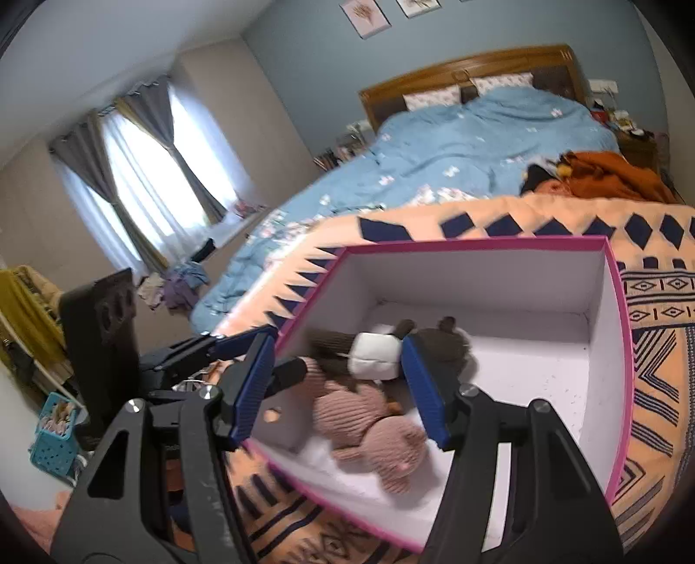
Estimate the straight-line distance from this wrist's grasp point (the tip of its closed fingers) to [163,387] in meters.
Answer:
0.132

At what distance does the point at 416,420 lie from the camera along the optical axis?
8.61 inches

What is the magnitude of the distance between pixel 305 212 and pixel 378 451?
108.6 cm

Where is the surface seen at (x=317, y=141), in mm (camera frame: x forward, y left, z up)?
(2602, 203, 1396)

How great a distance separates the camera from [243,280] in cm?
102.7

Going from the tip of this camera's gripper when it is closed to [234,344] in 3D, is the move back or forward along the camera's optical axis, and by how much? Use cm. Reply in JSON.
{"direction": "forward", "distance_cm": 6.7}

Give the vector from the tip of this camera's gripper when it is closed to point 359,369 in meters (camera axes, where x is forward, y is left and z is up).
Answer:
(0.103, -0.020, -0.053)

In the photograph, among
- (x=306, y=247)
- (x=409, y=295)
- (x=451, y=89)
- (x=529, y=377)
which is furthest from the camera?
(x=451, y=89)

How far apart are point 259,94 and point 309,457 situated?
116.93 inches

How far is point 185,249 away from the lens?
223.3 cm

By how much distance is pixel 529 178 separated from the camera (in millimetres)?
492

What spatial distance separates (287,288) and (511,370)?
16.65 inches

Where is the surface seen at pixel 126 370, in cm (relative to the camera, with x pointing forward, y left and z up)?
(13.1, 14.4, -6.7)

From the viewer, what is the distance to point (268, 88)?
7.558 feet

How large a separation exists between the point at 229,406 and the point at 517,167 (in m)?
0.918

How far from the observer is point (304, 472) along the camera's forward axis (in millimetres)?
168

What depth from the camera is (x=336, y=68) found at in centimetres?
186.5

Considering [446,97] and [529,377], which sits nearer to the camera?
[529,377]

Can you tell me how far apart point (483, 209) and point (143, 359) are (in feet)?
1.658

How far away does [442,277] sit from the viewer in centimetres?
26.9

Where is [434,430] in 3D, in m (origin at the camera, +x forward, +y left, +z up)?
(0.069, -0.030, -0.049)

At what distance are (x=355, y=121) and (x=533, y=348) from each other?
248.2 centimetres

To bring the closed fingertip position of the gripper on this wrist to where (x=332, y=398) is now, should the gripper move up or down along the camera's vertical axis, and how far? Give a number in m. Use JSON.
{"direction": "down", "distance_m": 0.081}

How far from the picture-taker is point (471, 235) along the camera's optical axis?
1.214 feet

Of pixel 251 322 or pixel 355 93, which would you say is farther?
pixel 355 93

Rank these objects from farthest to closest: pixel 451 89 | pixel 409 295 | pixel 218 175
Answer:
pixel 218 175 > pixel 451 89 > pixel 409 295

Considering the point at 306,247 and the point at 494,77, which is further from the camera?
the point at 494,77
